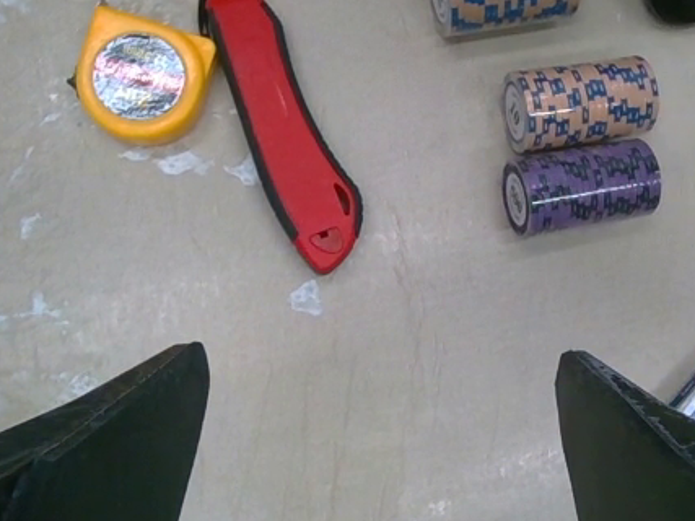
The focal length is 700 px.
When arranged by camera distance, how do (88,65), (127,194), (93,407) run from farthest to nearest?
(127,194)
(88,65)
(93,407)

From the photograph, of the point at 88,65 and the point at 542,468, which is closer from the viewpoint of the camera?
the point at 88,65

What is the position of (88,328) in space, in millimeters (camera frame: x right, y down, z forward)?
(-120, 31, 343)

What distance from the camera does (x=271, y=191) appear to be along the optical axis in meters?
0.332

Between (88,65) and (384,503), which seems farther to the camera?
(384,503)

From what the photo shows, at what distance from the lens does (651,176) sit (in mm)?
323

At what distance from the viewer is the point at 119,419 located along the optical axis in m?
0.107

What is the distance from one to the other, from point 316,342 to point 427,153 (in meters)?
0.110

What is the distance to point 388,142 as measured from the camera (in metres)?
0.355

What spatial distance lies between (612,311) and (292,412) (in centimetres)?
17.4

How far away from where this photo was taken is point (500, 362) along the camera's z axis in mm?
356

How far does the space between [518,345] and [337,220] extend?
11.5 centimetres

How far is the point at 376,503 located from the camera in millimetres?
351

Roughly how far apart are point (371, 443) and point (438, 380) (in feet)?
0.149

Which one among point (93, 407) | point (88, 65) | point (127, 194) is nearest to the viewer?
point (93, 407)

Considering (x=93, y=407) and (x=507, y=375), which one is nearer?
(x=93, y=407)

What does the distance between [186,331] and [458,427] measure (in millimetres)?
142

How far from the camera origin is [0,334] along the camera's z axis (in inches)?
13.40

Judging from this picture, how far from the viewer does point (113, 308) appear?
34.4cm

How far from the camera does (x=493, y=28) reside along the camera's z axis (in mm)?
341

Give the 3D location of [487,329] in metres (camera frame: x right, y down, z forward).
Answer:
(0.072, 0.035, 0.356)

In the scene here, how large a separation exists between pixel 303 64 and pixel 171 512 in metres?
0.265

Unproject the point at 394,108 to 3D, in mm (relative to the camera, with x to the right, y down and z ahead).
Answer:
(25, -77, 355)
